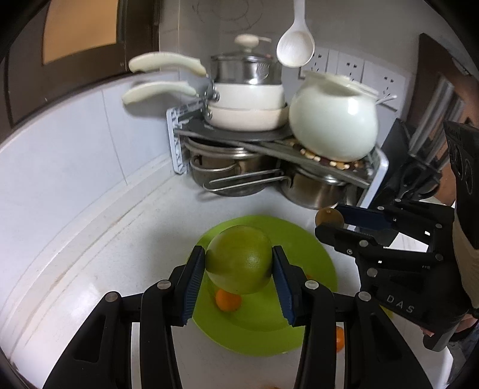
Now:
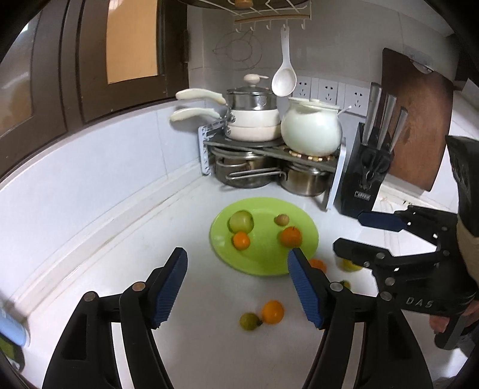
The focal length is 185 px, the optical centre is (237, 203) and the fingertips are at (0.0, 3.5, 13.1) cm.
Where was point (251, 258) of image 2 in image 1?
[243, 325]
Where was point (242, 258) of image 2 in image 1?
[229, 325]
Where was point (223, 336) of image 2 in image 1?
out of view
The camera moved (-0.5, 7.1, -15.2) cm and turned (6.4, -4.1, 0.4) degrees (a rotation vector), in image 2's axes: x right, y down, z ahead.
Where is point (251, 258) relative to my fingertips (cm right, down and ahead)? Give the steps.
Same point in image 1: (243, 325)
Lens distortion: too large to triangulate
Depth ~ 32.7 cm
Right of the camera ~ 2.6 cm
Down from the camera ~ 10.2 cm
From the fingertips = (right, down, depth) - fingertips = (2.6, 10.2, 32.7) - (0.0, 3.5, 13.1) = (2.6, 6.7, 19.6) cm
If I closed now, would that point be between the fingertips? no
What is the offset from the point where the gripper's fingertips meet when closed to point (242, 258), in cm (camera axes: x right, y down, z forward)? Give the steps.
Same point in image 1: (229, 325)
Lens distortion: too large to triangulate
Depth ~ 32.5 cm
Right of the camera ~ 0.9 cm
Down from the camera ~ 10.0 cm
From the fingertips = (right, down, depth) - fingertips = (0.9, 10.0, 32.5) - (0.0, 3.5, 13.1) = (0.9, 6.5, 19.4) cm
If I closed now, would that point be between the fingertips? no
